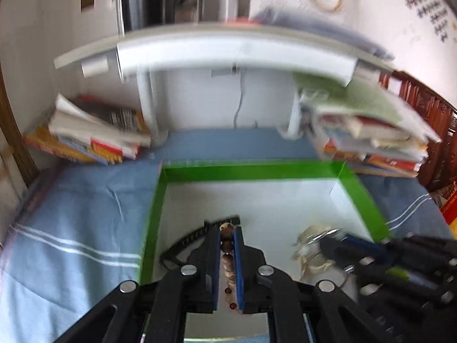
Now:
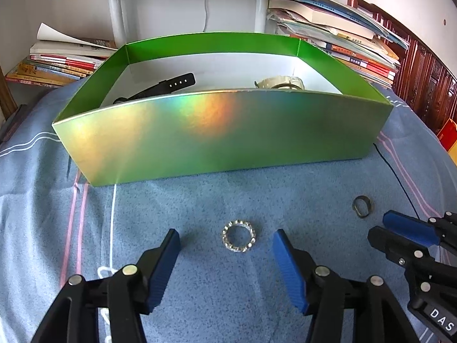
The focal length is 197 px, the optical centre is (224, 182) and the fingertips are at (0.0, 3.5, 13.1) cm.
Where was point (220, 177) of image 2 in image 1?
[264, 340]
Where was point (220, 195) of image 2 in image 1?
out of view
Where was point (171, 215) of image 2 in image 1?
out of view
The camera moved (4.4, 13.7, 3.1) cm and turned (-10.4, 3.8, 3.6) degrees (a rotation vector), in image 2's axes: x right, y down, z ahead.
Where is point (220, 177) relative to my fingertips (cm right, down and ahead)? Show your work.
Match in image 1: (264, 340)
Lens distortion: too large to triangulate
Depth ≈ 15.7 cm
Right of the camera = (x - centre x) × depth / focal length = (220 - 224) × 15.7 / 197 = -0.3 cm
Down from the camera = (y - centre y) × depth / focal length = (177 - 182) × 15.7 / 197 = -0.4 cm
Offset = (right, down, depth) - fingertips = (-0.3, -0.4, 15.7) - (0.0, 3.5, 13.1) = (-0.3, -3.9, 2.6) cm
Between the fingers? no
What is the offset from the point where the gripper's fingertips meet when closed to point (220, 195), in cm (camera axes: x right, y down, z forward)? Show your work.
Match in image 1: out of view, so can't triangulate
Depth ≈ 14.6 cm
Right of the camera = (x - centre x) × depth / focal length = (220 - 224) × 14.6 / 197 = -0.3 cm
Down from the camera = (y - centre y) × depth / focal length = (195 - 182) × 14.6 / 197 = 1.0 cm
Offset = (right, down, depth) - fingertips = (-0.3, 1.0, 14.6) - (0.0, 3.5, 13.1) = (-0.3, -2.5, 1.5) cm
Between the fingers? no
